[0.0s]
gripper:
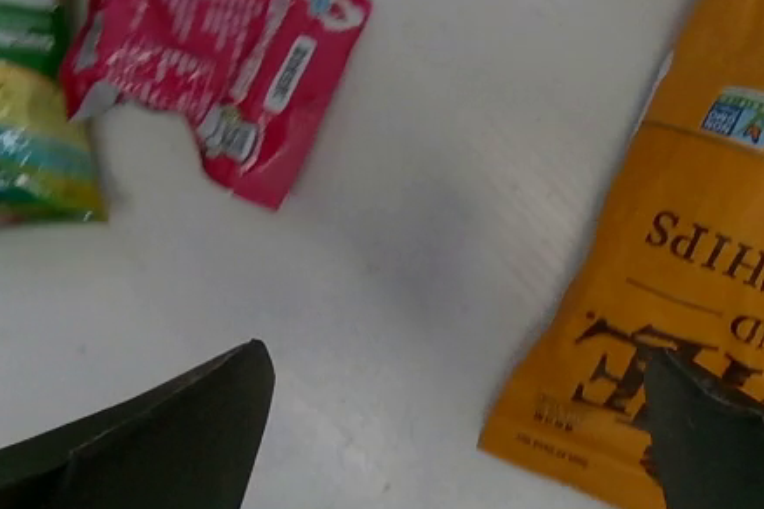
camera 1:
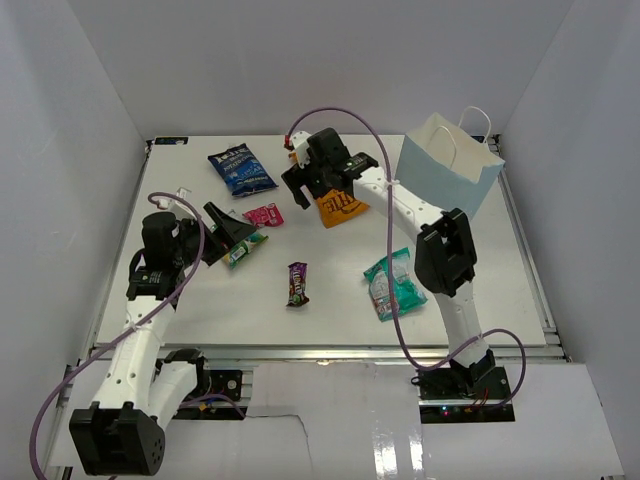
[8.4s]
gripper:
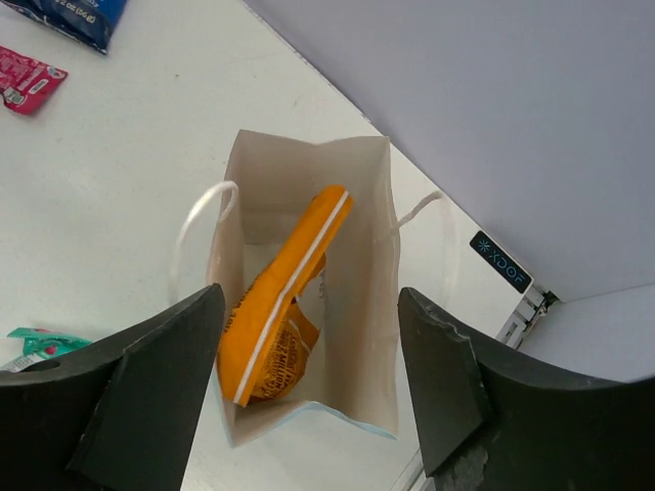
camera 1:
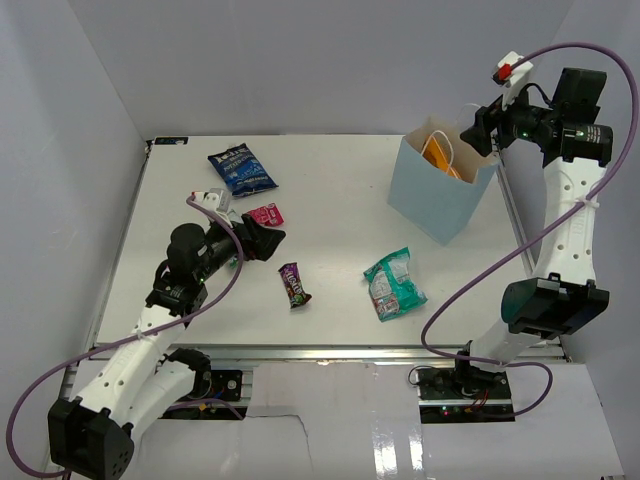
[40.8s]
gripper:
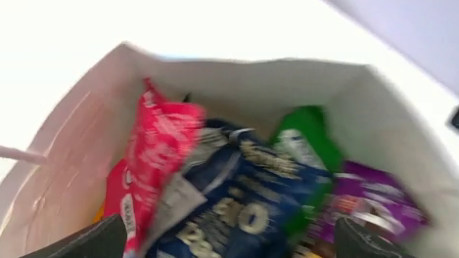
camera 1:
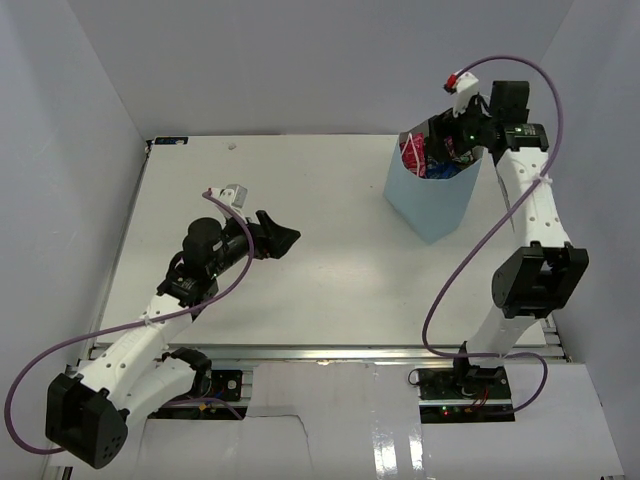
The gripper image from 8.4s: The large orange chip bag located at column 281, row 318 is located 11.6 centimetres from the end effector's fingertips.
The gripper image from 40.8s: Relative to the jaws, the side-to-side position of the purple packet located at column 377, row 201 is 7.6 centimetres to the right.
